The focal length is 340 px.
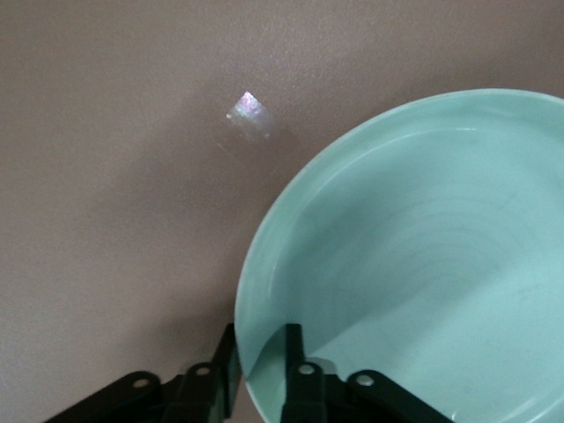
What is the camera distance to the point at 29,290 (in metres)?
0.15

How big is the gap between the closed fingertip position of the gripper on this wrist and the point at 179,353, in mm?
39

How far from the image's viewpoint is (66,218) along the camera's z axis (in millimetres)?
145

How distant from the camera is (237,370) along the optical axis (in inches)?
5.59

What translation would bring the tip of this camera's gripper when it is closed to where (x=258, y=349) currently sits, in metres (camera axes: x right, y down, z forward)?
(0.000, -0.007, -0.025)

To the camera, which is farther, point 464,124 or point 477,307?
point 477,307

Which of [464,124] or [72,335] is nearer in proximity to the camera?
[464,124]

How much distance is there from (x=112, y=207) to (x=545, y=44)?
0.19 metres

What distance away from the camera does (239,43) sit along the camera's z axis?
0.13 m

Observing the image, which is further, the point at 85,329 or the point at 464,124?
the point at 85,329

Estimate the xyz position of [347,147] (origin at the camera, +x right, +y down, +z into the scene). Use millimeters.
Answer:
(23, -25, 127)

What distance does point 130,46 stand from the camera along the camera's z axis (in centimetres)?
13.1

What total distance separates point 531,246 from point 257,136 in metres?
0.12

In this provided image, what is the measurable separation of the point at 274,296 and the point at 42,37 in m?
0.14

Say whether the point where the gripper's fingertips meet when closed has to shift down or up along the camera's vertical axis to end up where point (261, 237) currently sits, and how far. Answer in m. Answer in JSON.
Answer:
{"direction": "up", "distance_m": 0.054}

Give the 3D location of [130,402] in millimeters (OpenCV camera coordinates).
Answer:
(-46, 56, 101)

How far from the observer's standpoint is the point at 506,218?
0.14 meters

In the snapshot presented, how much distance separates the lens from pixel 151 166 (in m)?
0.14

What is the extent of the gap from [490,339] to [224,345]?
117 mm

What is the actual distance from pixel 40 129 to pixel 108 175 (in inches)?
1.24

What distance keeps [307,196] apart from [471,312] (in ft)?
0.29

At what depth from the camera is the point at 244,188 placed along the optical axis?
144mm

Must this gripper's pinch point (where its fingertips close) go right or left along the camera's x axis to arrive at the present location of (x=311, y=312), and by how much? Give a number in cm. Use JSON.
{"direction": "right", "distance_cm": 2.2}

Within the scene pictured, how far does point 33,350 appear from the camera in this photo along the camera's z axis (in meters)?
0.16

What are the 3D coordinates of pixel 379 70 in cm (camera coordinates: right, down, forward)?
(3.8, -5.8, 13.5)
